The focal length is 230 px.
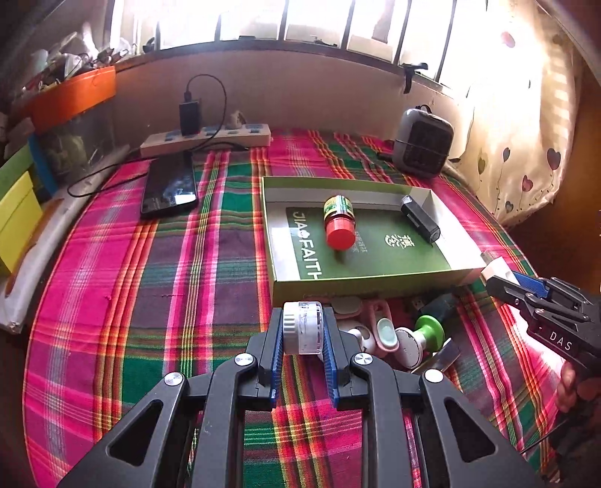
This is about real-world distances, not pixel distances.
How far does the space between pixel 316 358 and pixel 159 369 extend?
0.381ft

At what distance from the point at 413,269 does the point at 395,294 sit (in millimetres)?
55

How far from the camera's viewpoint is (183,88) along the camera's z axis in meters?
0.357

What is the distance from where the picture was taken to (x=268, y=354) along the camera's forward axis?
0.270 feet

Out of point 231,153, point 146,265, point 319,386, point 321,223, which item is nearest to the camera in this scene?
point 319,386

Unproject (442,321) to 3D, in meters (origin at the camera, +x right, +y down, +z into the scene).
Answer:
(0.128, 0.059, 0.174)

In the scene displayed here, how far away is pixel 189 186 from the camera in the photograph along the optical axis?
0.263m

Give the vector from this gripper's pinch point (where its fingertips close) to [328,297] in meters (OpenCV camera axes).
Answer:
(0.021, -0.004, 0.037)

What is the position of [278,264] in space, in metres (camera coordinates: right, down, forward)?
(-0.019, 0.008, 0.204)

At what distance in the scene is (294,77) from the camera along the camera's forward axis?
39.7cm

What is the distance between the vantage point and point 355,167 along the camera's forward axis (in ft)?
1.238

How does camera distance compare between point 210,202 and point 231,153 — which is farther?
point 231,153

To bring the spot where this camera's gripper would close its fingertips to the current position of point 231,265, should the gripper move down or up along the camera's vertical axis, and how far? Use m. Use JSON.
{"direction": "up", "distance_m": 0.025}

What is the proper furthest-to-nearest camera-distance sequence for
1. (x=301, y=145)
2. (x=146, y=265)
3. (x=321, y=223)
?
(x=301, y=145), (x=321, y=223), (x=146, y=265)

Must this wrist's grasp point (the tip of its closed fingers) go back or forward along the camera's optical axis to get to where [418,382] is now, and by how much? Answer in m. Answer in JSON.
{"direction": "back", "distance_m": 0.065}

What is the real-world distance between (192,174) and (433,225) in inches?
12.79

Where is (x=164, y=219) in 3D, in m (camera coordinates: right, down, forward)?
(-0.156, -0.042, 0.231)

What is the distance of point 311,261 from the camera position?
0.696ft

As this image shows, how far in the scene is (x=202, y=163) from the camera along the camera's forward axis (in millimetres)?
329

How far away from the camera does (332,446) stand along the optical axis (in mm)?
112

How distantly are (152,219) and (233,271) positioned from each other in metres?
0.130

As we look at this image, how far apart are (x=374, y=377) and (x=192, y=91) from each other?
1.841ft

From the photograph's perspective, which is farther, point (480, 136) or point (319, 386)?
point (480, 136)

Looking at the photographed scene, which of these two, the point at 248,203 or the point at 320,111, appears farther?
the point at 320,111

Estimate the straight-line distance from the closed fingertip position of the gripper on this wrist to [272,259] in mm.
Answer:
48

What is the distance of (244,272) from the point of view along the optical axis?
198 millimetres

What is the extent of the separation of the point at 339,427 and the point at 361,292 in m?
0.103
